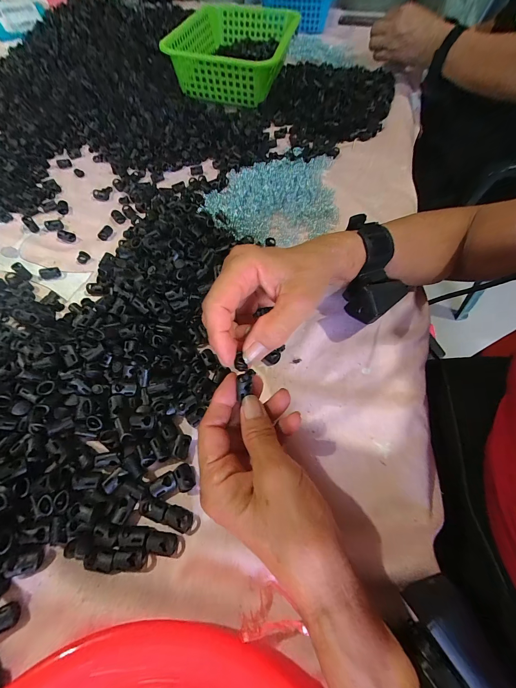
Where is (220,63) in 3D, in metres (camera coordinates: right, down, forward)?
(-0.065, -0.480, 0.488)

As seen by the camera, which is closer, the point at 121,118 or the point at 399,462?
the point at 399,462

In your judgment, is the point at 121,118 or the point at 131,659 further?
the point at 121,118

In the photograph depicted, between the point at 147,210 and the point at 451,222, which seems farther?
the point at 147,210

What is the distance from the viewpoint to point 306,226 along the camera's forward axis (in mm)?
388

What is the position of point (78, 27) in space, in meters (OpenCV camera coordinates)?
(-0.319, -0.563, 0.506)

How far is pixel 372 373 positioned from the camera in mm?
282

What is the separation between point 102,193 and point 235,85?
330 mm

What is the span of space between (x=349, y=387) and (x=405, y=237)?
0.164 metres

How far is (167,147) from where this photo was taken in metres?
0.454

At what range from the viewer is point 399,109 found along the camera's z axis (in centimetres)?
54.5

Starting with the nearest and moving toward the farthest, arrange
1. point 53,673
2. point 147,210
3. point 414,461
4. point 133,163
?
point 53,673
point 414,461
point 147,210
point 133,163

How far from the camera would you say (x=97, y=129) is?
1.565 feet

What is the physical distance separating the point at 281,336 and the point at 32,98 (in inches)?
26.90

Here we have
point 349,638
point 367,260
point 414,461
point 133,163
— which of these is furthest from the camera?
point 133,163

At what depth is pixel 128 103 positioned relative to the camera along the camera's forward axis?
1.541 ft

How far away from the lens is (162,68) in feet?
1.809

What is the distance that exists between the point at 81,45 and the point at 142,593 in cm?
79.5

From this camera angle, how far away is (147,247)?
0.324 meters

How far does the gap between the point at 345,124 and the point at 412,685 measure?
2.165 feet

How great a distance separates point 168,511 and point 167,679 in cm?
8.8

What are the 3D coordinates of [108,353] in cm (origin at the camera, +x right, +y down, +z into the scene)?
(-13.6, 0.9, 25.9)

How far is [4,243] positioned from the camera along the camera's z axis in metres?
0.365
